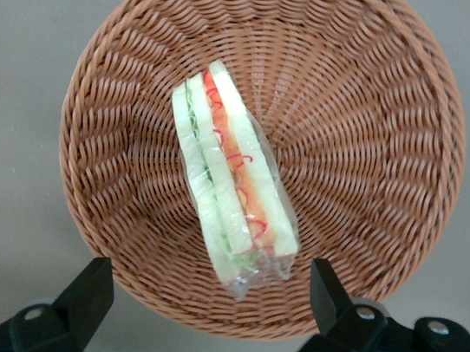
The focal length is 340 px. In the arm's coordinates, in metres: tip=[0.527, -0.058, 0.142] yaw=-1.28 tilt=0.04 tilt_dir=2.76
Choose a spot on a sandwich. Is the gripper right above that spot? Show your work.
Sandwich: pixel (229, 177)
Spot straight below the gripper: (217, 243)
Offset right in the picture ≈ 0.005 m
Offset up in the picture ≈ 0.032 m
Picture right, in the arm's axes = (cos(yaw), sin(yaw)) = (cos(-1.28), sin(-1.28)) = (0.287, -0.958)
Picture up, in the arm's axes = (-sin(yaw), cos(yaw)) = (0.958, 0.287)
Move = offset right · picture right + offset up · picture up = 0.005 · (0.287, -0.958) + 0.032 · (0.958, 0.287) = (0.032, 0.004) m
Goal = tip + move = (0.527, -0.058) + (0.032, 0.004) = (0.559, -0.054) m
Distance to move = √(0.032² + 0.004²) = 0.032 m
Lined up (within 0.02 m)? 0.032 ≥ 0.02, so no
